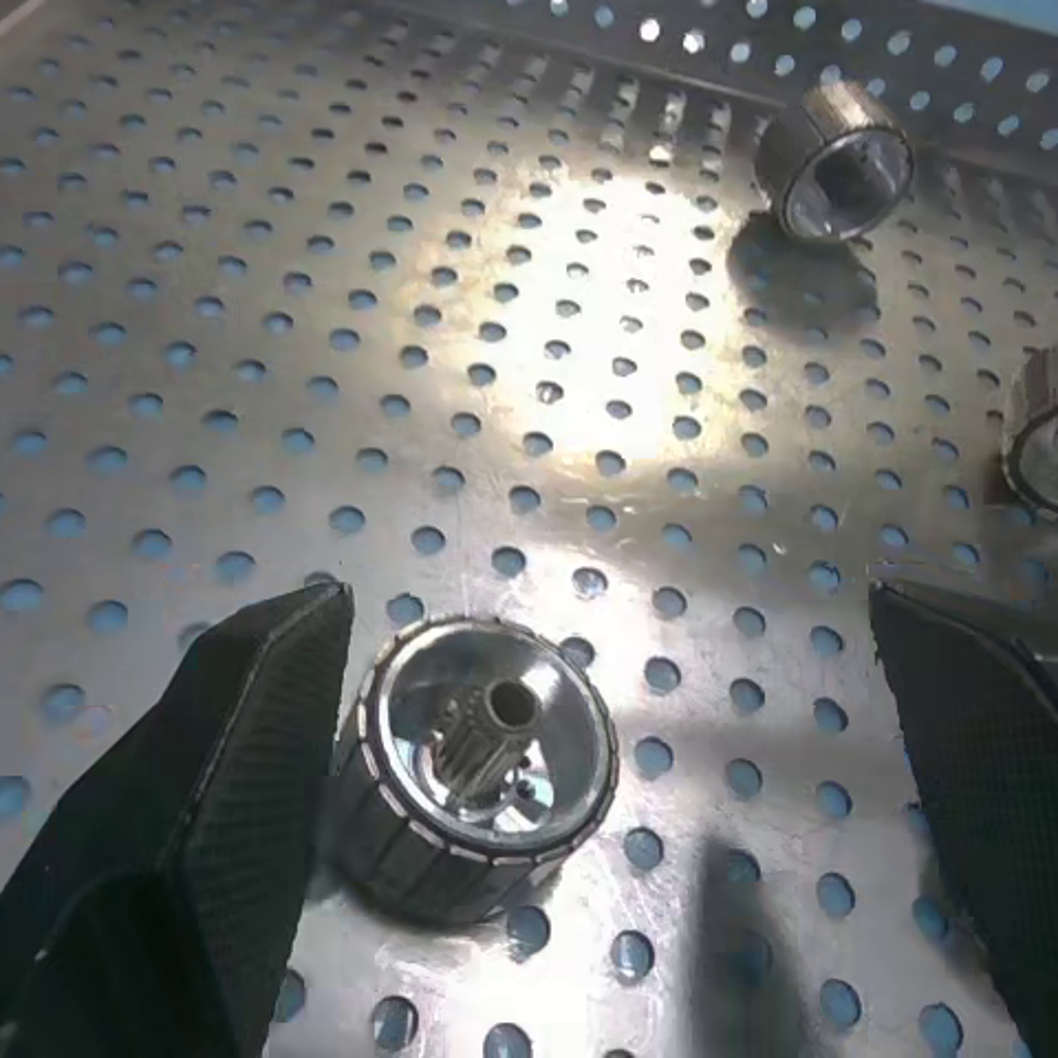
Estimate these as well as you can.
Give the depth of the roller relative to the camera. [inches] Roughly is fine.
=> ~4 in
